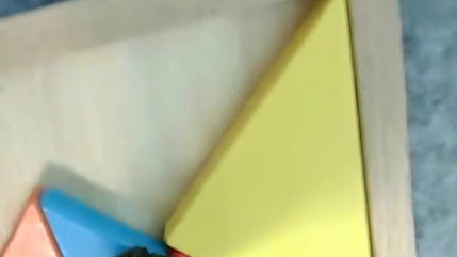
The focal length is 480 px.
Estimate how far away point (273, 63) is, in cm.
10.8
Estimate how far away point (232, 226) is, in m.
0.116
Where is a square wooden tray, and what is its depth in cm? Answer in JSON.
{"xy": [147, 18], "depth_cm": 9.9}
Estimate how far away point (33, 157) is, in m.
0.117
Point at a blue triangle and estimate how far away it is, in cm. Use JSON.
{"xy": [88, 239], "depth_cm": 11.7}
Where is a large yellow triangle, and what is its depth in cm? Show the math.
Position in the image: (296, 196)
Endpoints: (192, 185), (363, 169)
Apparent size = √((363 - 192)² + (185 - 169)²) = 172 px
Real size ≈ 4.0 cm
Depth = focal length · real size / apparent size = 480 · 4.0 / 172 = 11.2 cm
